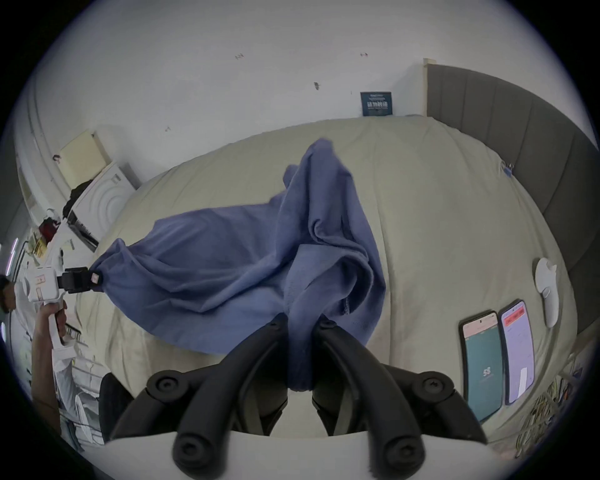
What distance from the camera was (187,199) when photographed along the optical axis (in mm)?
515

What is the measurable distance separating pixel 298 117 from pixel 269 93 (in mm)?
205

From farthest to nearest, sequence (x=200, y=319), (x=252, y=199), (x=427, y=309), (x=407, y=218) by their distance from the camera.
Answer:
(x=252, y=199) > (x=407, y=218) > (x=200, y=319) > (x=427, y=309)

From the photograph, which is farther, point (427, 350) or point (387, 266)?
point (387, 266)

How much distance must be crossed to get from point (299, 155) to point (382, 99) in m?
0.687

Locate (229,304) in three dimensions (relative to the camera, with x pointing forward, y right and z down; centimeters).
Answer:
(23.1, -10.1, 9.2)

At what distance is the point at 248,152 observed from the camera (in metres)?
0.649

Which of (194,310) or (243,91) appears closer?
(194,310)

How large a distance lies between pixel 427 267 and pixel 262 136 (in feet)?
2.811

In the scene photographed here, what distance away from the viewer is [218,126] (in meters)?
0.836

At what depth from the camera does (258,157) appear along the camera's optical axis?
56.8 centimetres

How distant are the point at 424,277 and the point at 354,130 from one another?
0.575 m

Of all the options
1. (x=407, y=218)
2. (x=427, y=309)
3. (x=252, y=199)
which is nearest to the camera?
(x=427, y=309)

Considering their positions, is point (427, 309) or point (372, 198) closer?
point (427, 309)

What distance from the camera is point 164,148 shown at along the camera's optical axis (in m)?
0.904

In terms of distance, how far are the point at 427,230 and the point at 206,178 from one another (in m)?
0.686

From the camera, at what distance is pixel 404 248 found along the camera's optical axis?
23.9 cm

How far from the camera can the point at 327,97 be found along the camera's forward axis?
0.717 metres

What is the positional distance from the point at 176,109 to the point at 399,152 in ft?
3.984

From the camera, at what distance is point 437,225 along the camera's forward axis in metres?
0.244

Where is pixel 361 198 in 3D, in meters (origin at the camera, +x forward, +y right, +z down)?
(0.322, 0.117, -0.080)

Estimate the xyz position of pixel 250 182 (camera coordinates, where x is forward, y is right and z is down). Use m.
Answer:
(0.461, -0.137, -0.159)

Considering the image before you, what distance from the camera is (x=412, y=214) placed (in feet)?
0.887
